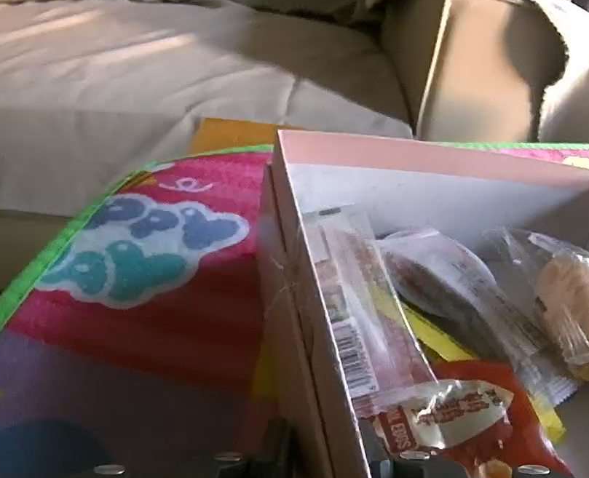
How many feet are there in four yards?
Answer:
There are 12 feet in four yards.
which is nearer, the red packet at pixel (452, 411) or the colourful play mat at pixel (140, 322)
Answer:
red packet
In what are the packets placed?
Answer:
In the open box
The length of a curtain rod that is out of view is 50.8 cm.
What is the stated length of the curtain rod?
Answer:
The stated length of the curtain rod is 50.8 cm.
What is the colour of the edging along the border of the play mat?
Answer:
The edging of the play mat is bright green.
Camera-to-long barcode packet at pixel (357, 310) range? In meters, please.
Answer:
0.183
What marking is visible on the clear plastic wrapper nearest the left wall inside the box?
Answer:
A barcode is printed on the wrapper.
